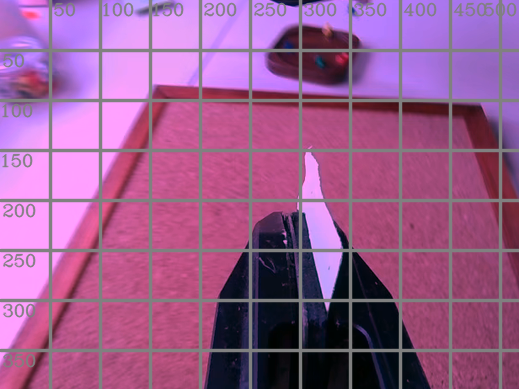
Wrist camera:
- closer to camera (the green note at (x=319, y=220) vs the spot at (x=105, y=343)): green note at (x=319, y=220)
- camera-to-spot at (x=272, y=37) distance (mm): 369
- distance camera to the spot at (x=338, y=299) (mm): 61
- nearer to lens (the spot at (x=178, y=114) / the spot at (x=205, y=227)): spot at (x=205, y=227)
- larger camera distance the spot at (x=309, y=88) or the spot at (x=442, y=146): spot at (x=309, y=88)
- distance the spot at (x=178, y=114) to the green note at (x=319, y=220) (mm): 244
